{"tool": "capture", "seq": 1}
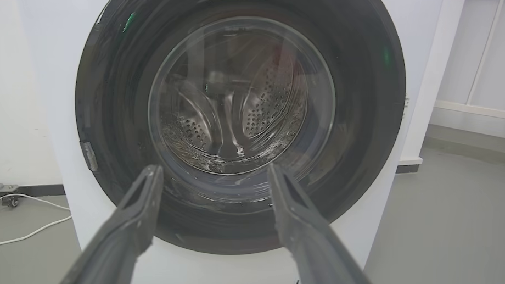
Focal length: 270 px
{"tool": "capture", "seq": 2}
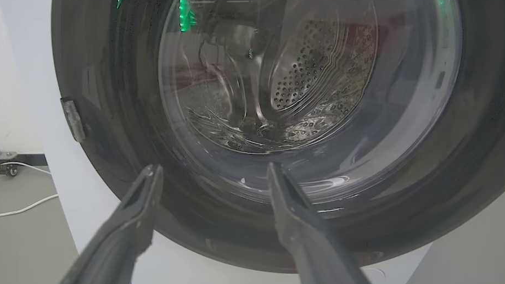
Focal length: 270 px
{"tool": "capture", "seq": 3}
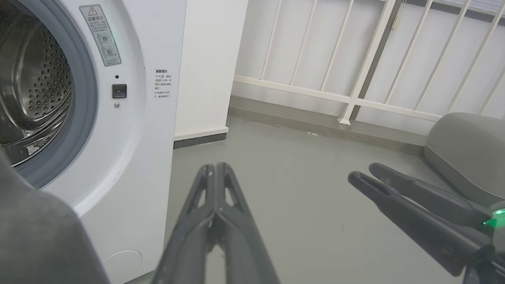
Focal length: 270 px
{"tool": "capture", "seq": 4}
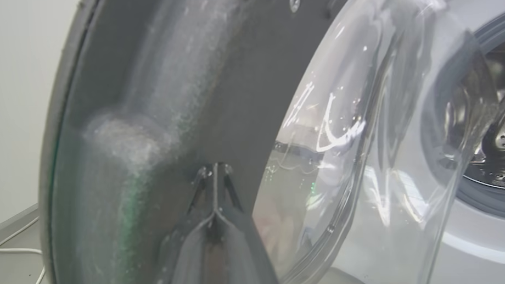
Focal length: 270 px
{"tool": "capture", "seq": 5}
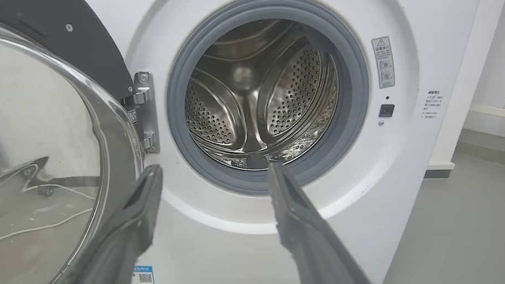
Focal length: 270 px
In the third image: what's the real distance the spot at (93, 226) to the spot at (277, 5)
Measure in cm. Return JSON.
{"value_cm": 160.1}
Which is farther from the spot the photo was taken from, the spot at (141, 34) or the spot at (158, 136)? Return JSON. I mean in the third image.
{"value": "spot at (158, 136)"}
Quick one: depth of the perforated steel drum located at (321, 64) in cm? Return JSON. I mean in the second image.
{"value_cm": 37.8}
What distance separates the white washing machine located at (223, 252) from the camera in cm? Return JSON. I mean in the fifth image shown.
{"value_cm": 55.9}
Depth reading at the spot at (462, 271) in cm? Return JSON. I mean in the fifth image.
{"value_cm": 79.8}
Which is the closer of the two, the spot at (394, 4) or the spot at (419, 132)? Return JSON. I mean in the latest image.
{"value": "spot at (394, 4)"}
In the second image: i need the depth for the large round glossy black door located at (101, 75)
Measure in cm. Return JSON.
{"value_cm": 26.3}
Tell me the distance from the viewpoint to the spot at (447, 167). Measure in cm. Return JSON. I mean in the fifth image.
{"value_cm": 130.3}
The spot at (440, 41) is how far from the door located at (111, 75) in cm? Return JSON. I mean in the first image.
{"value_cm": 125.4}
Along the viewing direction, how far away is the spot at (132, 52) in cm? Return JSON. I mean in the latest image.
{"value_cm": 40.7}
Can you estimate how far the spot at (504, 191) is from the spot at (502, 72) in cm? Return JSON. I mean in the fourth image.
{"value_cm": 21.1}
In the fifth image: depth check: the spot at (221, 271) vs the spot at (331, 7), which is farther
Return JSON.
{"value": "spot at (221, 271)"}
